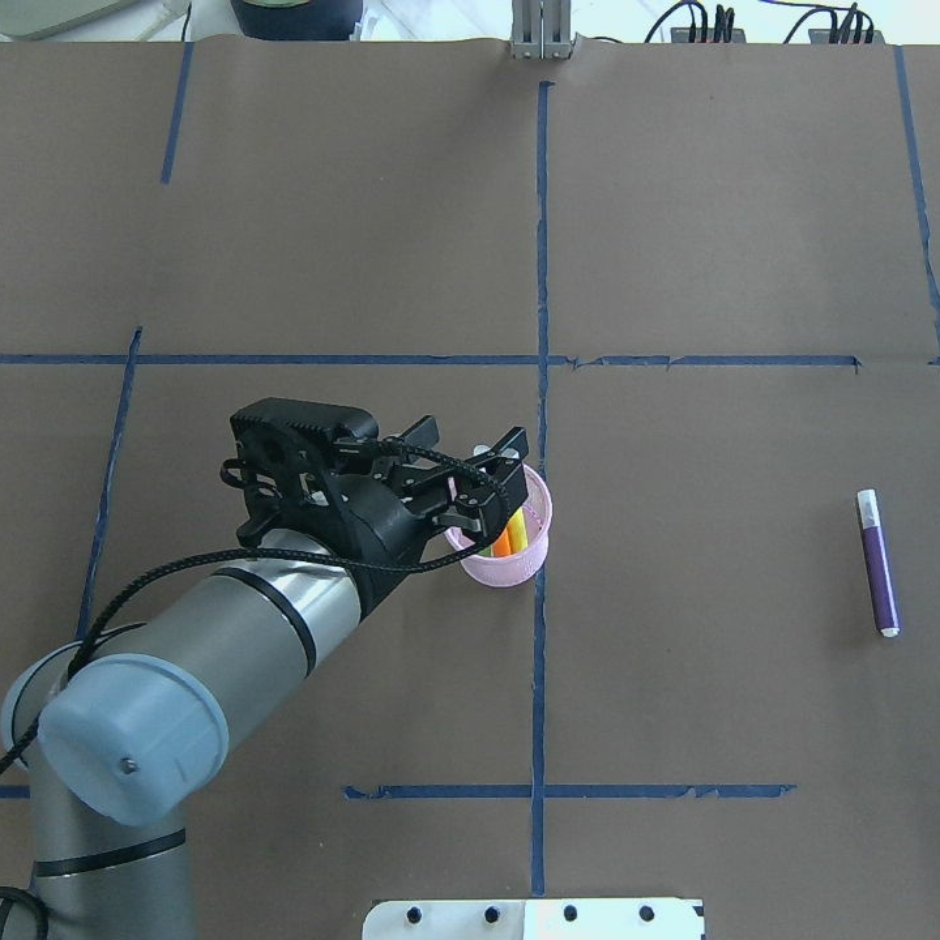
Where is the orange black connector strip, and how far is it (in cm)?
(692, 34), 113.0 cm
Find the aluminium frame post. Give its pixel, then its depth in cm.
(538, 29), 99.2 cm
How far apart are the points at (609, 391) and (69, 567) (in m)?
0.52
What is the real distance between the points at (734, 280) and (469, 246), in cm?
27.5
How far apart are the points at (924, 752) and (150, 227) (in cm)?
89.8
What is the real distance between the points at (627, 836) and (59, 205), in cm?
84.6
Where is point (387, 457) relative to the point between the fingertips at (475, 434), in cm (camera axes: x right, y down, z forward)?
-5.4, 1.8, -5.2
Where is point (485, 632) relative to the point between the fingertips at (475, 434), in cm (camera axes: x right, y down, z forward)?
-0.6, 16.9, 14.3
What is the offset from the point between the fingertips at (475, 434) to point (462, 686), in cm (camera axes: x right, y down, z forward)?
-2.3, 21.2, 12.7
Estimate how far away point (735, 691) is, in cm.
78.7
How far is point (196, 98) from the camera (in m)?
1.00
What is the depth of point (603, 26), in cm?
118.9
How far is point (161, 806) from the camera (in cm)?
41.3
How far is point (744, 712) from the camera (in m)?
0.78
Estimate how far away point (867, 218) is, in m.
0.97
